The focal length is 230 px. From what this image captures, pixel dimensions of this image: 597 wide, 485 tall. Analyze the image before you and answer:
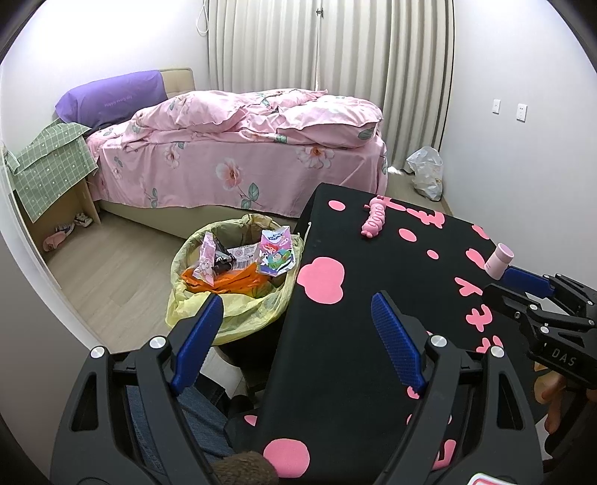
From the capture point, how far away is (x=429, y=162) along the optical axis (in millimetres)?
1636

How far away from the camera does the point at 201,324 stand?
87mm

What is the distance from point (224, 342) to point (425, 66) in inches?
101.36

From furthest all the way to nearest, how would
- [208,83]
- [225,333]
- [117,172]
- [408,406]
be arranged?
[208,83], [117,172], [225,333], [408,406]

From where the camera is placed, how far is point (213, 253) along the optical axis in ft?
1.258

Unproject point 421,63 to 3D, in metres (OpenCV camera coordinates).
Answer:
(1.238, -1.715, 1.498)

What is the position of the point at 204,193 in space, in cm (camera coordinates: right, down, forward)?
(-36.8, -18.0, 86.3)

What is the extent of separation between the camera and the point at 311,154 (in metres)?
0.650

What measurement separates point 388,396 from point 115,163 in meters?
1.505

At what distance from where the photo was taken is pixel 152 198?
100.0 cm

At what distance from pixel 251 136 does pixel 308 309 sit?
0.601m

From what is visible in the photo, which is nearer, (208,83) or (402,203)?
(402,203)

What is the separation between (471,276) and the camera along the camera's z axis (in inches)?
13.94

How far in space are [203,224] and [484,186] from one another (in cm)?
156.8

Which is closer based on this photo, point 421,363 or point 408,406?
point 421,363

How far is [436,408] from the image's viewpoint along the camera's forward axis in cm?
4.1

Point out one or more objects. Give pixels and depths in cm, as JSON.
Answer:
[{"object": "yellow-lined bin", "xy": [194, 299], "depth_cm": 27.5}, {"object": "pink bed", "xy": [239, 149], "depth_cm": 71.3}]

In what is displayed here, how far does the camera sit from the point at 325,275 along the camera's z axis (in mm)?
320
